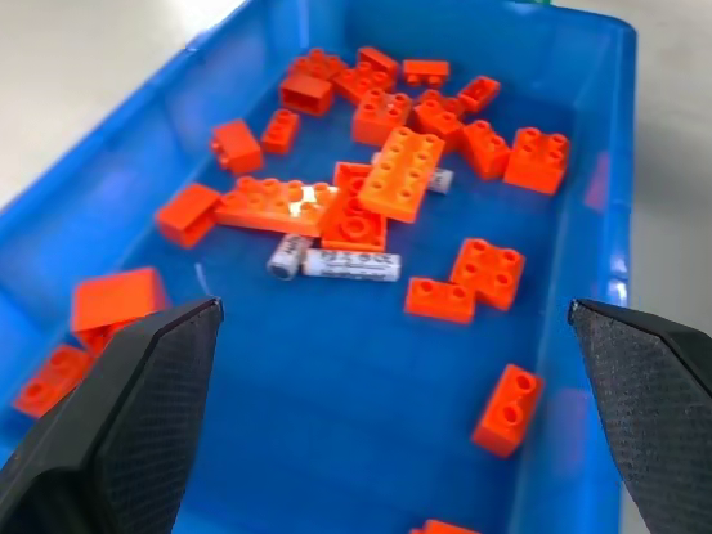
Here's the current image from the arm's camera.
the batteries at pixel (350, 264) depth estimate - 242 millimeters.
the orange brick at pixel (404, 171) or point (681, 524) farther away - The orange brick at pixel (404, 171).
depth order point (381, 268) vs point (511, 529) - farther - Point (381, 268).
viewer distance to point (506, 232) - 270 millimeters.
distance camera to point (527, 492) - 181 millimeters.
